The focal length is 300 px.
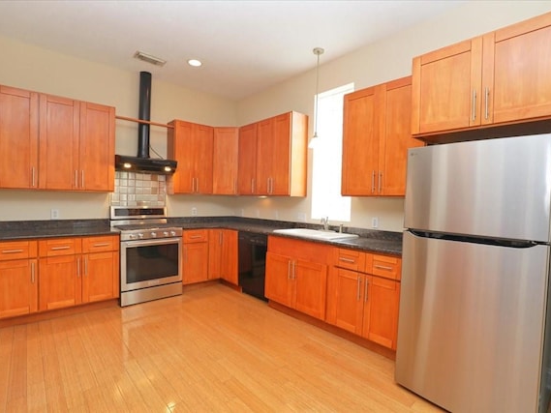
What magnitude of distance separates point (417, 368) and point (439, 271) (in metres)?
0.69

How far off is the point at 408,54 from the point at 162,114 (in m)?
3.40

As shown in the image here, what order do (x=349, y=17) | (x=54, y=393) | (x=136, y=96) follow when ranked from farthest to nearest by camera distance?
(x=136, y=96), (x=349, y=17), (x=54, y=393)

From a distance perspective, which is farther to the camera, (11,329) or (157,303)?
(157,303)

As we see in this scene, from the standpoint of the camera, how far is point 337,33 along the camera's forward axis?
309cm

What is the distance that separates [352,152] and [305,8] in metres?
1.37

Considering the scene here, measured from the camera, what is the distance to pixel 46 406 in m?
1.86

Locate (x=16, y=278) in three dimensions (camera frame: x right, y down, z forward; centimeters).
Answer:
(-252, 70, 294)

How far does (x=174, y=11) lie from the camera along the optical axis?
9.10 feet

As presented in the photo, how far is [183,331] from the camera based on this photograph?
2969 millimetres

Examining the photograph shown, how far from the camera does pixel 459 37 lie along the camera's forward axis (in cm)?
264

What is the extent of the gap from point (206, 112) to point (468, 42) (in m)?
3.92

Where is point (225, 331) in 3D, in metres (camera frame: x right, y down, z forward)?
(-0.50, 1.23, 2.98)

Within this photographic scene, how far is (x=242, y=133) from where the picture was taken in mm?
4605

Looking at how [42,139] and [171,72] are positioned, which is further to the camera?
[171,72]

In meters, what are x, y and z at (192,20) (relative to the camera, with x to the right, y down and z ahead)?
(-0.80, -1.80, 2.92)

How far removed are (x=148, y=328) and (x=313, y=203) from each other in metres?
2.38

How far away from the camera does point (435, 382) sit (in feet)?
6.38

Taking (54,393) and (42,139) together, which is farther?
(42,139)

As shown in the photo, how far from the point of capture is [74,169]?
3.48 metres

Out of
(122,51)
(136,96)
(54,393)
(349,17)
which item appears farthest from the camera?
(136,96)

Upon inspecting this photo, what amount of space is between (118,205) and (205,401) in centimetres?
303

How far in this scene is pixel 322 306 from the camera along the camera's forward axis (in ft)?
9.90
